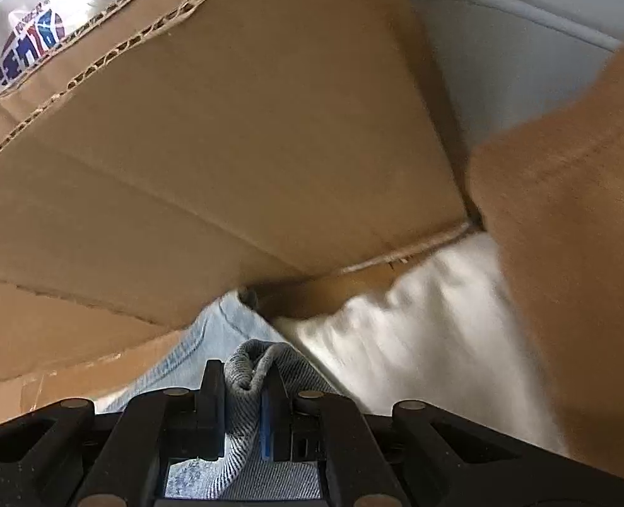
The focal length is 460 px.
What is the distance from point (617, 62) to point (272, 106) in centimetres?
13.0

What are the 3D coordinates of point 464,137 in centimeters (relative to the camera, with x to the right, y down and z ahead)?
(7.6, -5.7, 21.9)

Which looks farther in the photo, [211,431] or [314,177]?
[314,177]

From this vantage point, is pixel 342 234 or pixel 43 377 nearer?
pixel 342 234

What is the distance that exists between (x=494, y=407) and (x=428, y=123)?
0.14 meters

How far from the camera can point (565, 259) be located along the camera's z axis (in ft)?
0.42

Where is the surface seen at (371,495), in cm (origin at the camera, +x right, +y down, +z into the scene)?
(1.0, 3.6, 6.3)

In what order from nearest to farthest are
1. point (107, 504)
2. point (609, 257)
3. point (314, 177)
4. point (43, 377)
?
1. point (107, 504)
2. point (609, 257)
3. point (314, 177)
4. point (43, 377)

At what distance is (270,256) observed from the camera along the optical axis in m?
0.27

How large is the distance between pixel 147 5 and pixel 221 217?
4.13 inches

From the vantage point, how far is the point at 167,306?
311 mm

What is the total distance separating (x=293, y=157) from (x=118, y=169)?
69mm

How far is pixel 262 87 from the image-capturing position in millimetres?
147

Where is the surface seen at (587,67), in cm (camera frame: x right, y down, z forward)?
(13.8, -8.9, 18.7)

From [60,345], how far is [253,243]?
22.7 centimetres

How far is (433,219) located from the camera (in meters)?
0.26

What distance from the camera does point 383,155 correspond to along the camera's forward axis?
0.20 meters

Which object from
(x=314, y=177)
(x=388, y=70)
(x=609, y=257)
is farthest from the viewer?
(x=314, y=177)

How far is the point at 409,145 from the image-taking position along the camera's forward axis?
19.7 centimetres

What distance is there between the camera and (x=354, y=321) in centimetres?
27.0

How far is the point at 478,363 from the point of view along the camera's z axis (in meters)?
0.23

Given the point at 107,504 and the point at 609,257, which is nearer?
the point at 107,504

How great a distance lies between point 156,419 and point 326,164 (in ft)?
0.46
